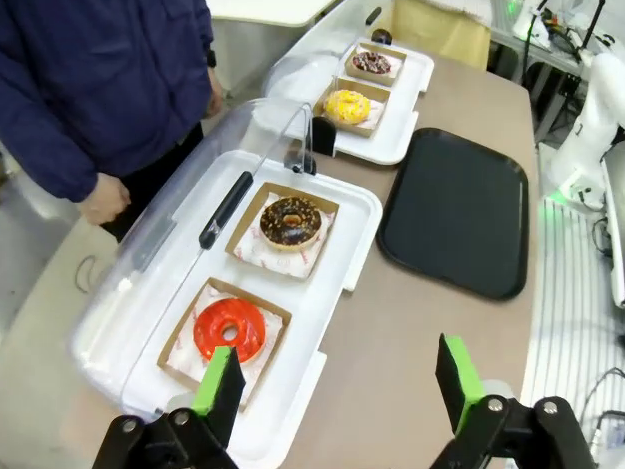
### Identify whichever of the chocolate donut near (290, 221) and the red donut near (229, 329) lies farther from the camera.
My answer is the chocolate donut.

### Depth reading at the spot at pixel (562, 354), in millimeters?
Roughly 570 millimetres.

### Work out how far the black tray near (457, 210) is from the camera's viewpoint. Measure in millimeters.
I'd estimate 611 millimetres.

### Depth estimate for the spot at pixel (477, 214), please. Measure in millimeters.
610 millimetres, roughly.

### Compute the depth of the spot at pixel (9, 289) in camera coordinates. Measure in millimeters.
About 1331 millimetres from the camera.

